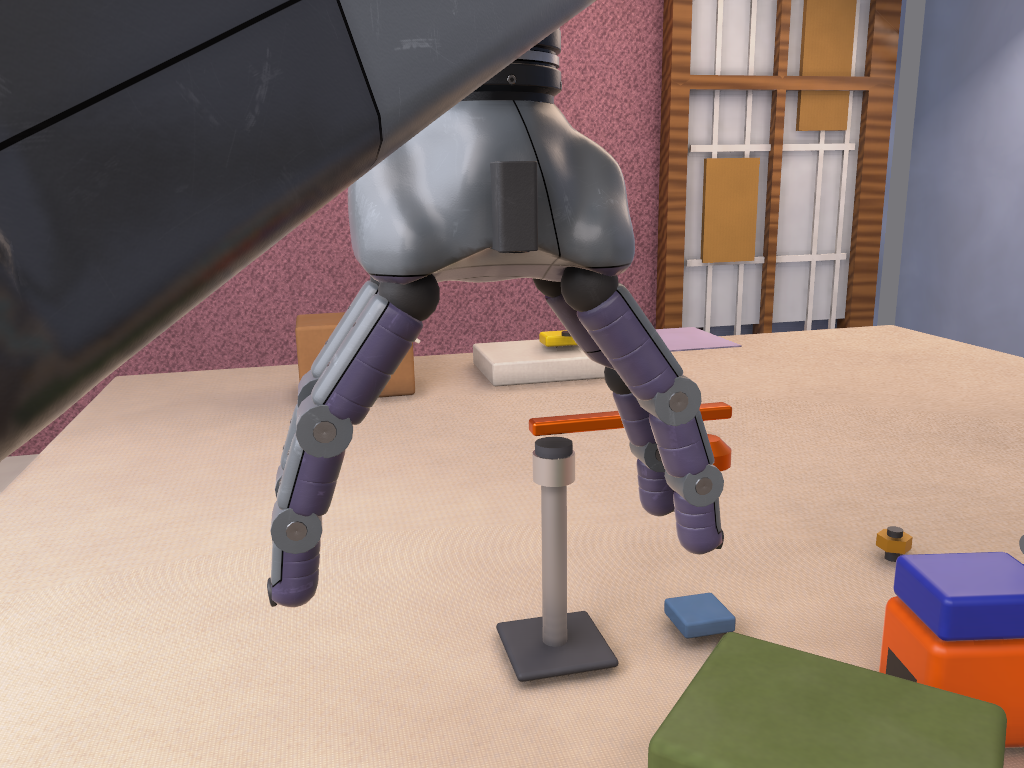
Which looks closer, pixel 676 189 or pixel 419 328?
pixel 419 328

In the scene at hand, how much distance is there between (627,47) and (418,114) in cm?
252.7

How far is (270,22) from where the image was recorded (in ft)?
0.386

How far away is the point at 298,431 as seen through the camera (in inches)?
12.02

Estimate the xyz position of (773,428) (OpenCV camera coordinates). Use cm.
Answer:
(43.7, 7.4, 137.9)

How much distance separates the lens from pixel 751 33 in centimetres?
248.7

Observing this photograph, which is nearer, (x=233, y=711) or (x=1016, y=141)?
(x=233, y=711)

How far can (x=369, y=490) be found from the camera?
1.137m

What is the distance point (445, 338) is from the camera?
2.538 m

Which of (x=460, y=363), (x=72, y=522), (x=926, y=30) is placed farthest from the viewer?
(x=926, y=30)

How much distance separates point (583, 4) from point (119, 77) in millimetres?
125

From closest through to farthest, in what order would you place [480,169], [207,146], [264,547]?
[207,146] → [480,169] → [264,547]

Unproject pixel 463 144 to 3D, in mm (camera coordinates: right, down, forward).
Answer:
(-17, -86, 295)

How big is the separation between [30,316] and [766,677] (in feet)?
1.671

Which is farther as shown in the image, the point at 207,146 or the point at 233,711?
the point at 233,711

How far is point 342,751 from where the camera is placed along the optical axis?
2.030ft

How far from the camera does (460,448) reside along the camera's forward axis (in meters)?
1.307

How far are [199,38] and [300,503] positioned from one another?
226 mm

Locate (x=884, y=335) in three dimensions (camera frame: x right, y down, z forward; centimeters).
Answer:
(96.4, -12.6, 213.7)

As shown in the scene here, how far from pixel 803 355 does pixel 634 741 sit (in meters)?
1.464

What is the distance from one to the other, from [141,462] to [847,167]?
7.621 ft

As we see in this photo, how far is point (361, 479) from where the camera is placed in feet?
3.870

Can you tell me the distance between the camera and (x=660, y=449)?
35.3 cm
